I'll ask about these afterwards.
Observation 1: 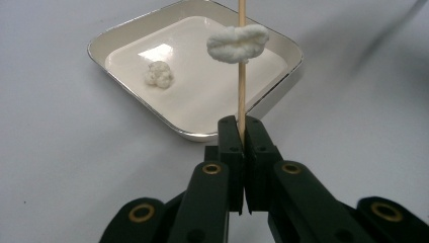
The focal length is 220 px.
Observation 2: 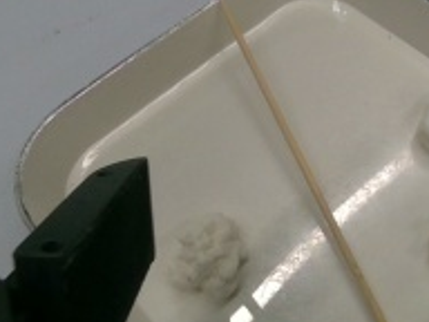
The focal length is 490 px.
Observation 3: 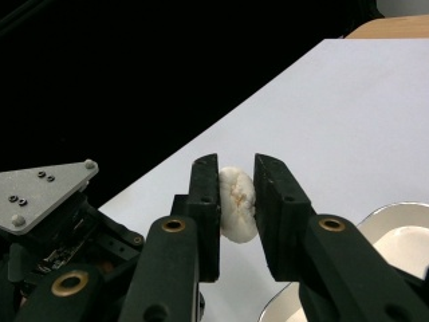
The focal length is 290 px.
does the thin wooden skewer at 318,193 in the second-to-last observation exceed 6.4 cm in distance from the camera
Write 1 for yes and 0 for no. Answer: 1
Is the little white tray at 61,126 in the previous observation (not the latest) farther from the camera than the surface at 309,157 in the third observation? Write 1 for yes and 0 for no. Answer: 0
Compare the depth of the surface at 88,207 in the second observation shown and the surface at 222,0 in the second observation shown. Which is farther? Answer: The surface at 222,0 in the second observation shown.
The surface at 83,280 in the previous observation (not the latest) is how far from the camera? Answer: ~7.2 cm.
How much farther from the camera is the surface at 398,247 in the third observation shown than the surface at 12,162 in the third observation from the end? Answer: 6.2 cm.
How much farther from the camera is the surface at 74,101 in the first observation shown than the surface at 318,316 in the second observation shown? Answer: 3.3 cm.
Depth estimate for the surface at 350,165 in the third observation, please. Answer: ~27.8 cm.
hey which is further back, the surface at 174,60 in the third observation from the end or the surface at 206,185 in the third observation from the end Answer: The surface at 174,60 in the third observation from the end.
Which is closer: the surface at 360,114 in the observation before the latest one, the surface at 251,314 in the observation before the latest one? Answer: The surface at 251,314 in the observation before the latest one.
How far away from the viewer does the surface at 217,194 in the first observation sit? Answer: ~5.9 cm.
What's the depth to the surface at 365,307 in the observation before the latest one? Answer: ~13.6 cm.
